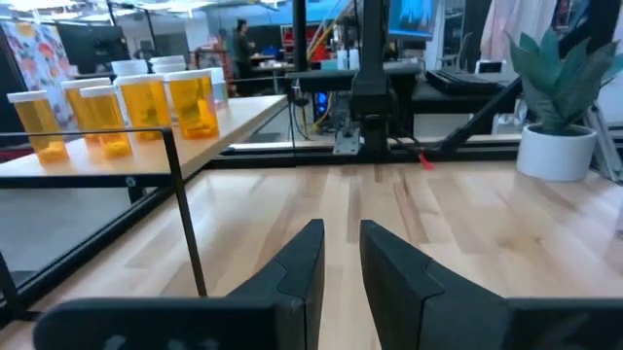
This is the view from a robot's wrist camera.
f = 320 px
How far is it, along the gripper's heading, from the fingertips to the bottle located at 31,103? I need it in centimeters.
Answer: Approx. 18.2cm.
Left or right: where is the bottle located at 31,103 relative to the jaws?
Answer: From what I can see, left.
